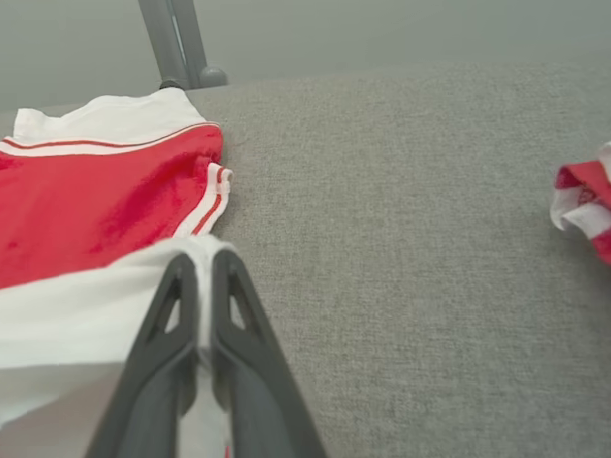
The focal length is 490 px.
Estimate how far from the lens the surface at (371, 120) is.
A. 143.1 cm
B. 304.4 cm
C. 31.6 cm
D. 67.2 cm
C
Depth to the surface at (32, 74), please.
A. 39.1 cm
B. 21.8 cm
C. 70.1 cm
C
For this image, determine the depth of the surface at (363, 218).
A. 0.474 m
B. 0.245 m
B
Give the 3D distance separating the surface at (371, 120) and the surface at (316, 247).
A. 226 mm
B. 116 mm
B
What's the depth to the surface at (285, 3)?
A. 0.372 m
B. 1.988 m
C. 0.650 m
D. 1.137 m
C
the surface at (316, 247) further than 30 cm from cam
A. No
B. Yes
A
